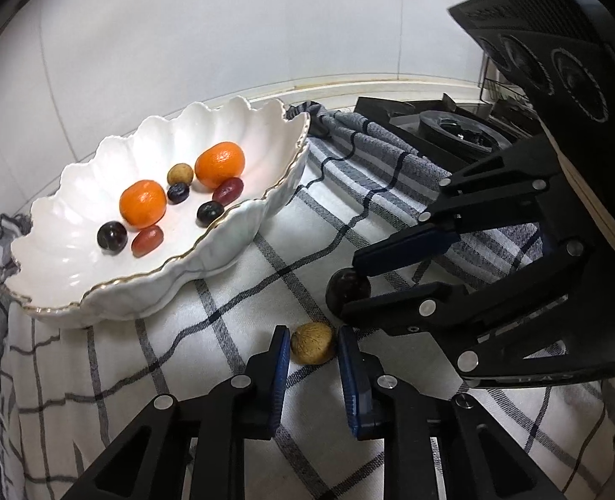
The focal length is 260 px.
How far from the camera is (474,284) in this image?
0.472 feet

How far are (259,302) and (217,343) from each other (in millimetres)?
36

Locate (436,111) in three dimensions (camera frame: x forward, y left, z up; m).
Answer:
(0.272, -0.164, 0.183)

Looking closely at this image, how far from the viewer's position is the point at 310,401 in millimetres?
113

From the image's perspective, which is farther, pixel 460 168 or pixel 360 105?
pixel 360 105

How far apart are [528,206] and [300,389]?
14.2 centimetres

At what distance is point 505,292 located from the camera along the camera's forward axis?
65 millimetres

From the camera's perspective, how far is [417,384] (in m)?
0.114

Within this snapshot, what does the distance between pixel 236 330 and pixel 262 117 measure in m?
0.203

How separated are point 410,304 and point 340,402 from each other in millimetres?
61

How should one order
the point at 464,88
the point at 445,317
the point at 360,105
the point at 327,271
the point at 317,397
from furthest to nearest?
the point at 464,88 → the point at 360,105 → the point at 327,271 → the point at 317,397 → the point at 445,317

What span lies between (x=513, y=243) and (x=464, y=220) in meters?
0.083

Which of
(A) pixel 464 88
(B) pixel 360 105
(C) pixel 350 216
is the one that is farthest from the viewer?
(A) pixel 464 88

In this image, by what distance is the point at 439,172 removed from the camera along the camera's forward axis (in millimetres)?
178

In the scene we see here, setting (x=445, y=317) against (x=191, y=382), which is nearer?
(x=445, y=317)

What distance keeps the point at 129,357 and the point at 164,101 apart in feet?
1.020

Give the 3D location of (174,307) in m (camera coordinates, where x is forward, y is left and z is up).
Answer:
(0.152, 0.088, -0.037)

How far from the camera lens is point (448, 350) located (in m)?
0.074

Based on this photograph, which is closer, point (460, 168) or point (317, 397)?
point (317, 397)

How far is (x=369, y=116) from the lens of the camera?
0.787 feet

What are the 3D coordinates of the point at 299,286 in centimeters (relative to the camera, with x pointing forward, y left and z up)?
(16.1, 0.5, -2.2)

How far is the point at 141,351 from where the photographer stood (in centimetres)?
13.0

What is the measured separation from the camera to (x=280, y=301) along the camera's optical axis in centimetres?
15.4
